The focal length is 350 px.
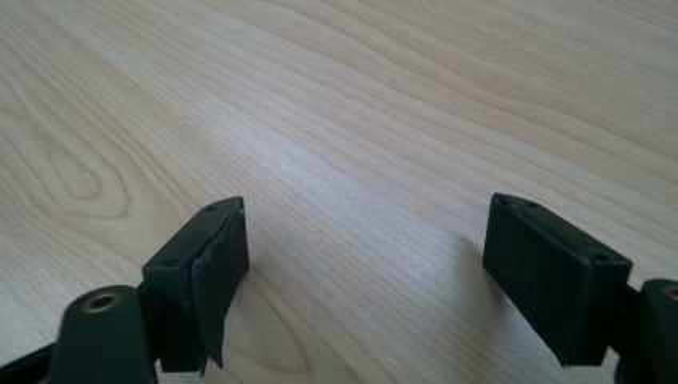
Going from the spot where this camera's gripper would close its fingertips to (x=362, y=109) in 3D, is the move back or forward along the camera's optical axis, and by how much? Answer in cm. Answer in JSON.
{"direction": "forward", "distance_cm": 2.4}

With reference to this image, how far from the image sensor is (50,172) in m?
0.122

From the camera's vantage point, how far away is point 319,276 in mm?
105

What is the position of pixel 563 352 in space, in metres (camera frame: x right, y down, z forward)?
(0.044, 0.031, 0.067)

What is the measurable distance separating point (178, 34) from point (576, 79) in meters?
0.177

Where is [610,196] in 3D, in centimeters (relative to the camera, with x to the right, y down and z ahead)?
(9.4, 0.1, 11.9)

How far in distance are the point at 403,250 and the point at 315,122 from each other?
0.059m

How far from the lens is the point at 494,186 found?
120 mm

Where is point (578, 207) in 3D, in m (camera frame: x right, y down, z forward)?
(0.081, 0.005, 0.116)

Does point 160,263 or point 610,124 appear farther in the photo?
point 610,124

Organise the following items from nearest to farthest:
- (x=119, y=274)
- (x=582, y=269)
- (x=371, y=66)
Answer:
(x=582, y=269), (x=119, y=274), (x=371, y=66)

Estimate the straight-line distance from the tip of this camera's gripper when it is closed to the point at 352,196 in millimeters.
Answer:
10

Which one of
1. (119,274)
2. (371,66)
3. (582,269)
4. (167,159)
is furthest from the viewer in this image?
(371,66)

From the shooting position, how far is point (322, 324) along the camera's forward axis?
9.8 centimetres

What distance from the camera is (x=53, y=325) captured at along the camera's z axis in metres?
0.098

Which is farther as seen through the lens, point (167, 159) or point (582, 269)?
point (167, 159)

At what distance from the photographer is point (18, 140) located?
129 mm

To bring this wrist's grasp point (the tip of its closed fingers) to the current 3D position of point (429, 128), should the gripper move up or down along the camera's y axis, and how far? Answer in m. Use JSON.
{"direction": "up", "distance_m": 0.033}

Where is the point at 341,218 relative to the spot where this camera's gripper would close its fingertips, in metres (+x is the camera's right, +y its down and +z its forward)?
(-0.008, 0.000, 0.002)

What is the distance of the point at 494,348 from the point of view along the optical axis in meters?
0.096

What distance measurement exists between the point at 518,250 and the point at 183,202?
0.101 m

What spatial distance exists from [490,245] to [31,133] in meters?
0.165

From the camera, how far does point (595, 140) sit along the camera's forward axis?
5.12 inches

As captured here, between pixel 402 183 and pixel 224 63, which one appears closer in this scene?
pixel 402 183

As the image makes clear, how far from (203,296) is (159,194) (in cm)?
6.5

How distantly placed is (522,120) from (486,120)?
14mm

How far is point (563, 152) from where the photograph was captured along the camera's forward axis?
127 mm
